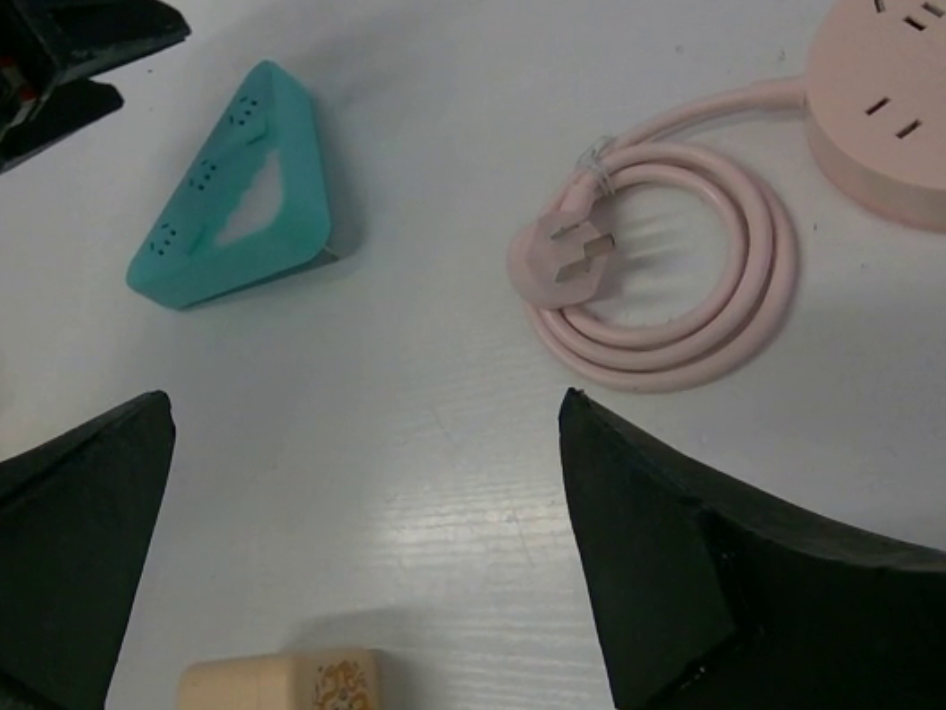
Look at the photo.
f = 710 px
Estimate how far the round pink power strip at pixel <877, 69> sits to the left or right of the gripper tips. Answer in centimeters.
right 16.6 centimeters
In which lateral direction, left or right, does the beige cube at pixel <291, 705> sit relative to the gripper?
left
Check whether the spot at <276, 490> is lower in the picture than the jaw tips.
yes
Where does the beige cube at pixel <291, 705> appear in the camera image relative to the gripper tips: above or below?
below
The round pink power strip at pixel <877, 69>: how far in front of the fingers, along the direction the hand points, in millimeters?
132 millimeters
